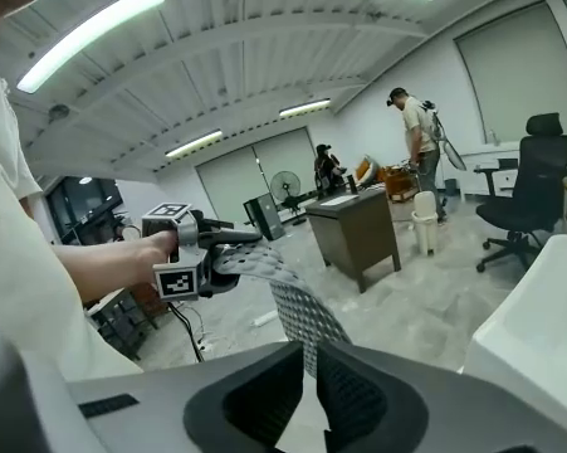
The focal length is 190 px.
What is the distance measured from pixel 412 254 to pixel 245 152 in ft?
16.946

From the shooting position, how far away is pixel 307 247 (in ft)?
10.001

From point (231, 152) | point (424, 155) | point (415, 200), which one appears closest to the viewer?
point (415, 200)

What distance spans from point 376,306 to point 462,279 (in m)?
0.702

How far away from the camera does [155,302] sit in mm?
2609

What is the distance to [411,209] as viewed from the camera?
2.771m

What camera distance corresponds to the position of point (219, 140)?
5188 mm

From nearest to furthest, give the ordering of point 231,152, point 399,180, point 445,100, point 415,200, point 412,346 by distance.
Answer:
point 412,346 → point 415,200 → point 445,100 → point 399,180 → point 231,152

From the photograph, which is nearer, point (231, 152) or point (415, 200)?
point (415, 200)

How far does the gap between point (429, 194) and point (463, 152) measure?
5.208 ft

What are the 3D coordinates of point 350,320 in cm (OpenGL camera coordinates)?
(47.4, -67.6, -121.6)

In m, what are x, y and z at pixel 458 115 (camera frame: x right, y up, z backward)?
(2.654, 1.886, -2.098)

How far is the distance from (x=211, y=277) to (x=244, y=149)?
18.992ft

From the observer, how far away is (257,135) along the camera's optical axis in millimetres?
5396

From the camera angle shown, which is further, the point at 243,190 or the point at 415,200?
the point at 243,190

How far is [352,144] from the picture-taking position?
523.9 cm

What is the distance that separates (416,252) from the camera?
5.322 feet

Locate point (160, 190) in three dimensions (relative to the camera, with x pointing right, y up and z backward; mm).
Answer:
(-3533, 1081, -5126)

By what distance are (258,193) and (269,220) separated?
1.730 metres

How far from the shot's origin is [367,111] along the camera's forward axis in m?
4.063

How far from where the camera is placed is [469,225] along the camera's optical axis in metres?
1.573

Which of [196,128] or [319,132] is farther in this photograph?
[319,132]

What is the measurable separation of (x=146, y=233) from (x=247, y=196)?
557.9 centimetres
